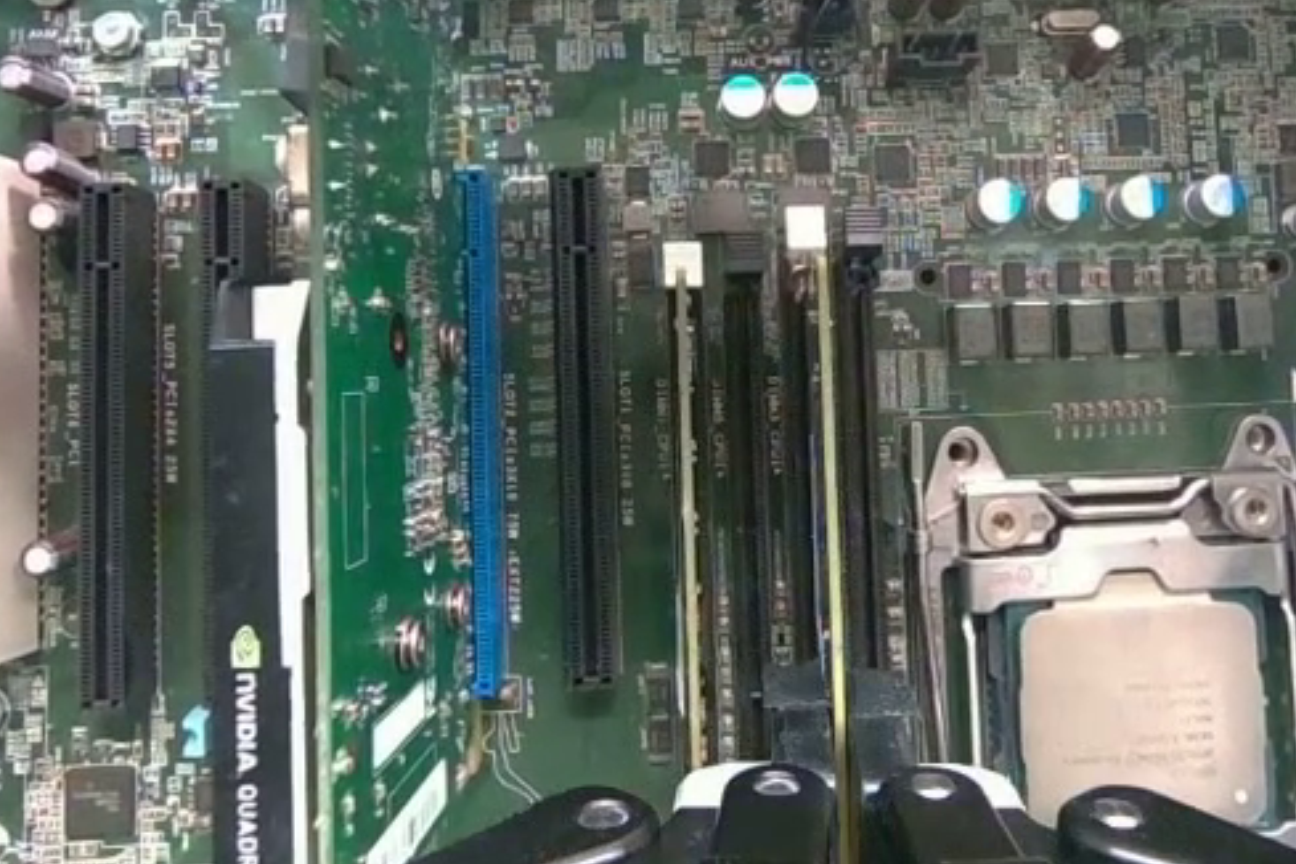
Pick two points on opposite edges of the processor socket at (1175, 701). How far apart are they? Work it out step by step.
Physical span ≈ 4.4 cm
Endpoints: (1021, 701), (1265, 701)
Span in pixels = 1265 - 1021 = 244 px
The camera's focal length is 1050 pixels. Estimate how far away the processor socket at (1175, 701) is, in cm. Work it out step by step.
Distance = focal length · physical span / span in pixels = 1050 · 4.4 / 244 = 18.9 cm
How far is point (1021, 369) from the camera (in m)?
0.193
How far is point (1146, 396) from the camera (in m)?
0.194
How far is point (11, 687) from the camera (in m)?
0.182
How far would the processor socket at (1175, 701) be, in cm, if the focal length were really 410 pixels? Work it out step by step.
Distance = focal length · physical span / span in pixels = 410 · 4.4 / 244 = 7.4 cm
